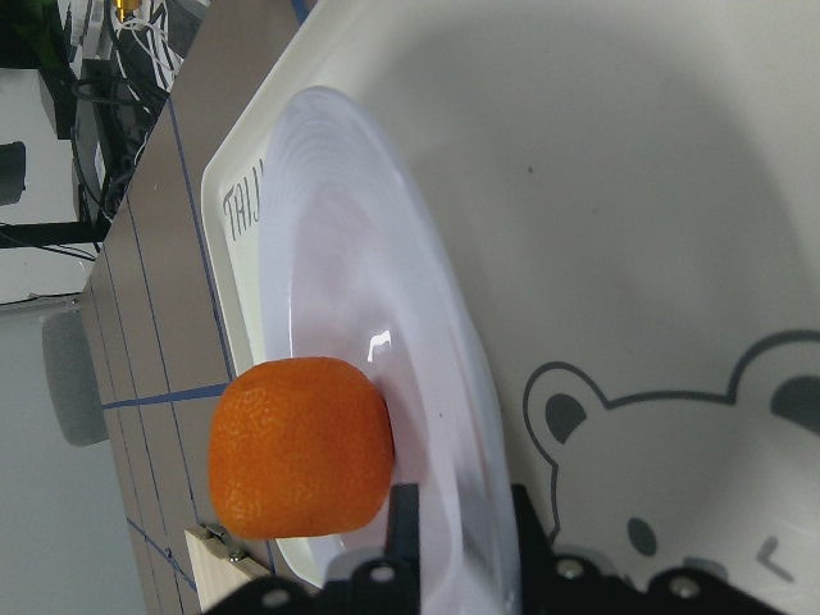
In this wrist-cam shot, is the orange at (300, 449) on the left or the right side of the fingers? left
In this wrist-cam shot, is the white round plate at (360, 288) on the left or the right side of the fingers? left
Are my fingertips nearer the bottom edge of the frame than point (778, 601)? no
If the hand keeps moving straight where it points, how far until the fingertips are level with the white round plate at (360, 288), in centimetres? 8.2
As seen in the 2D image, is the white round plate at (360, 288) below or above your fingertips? above
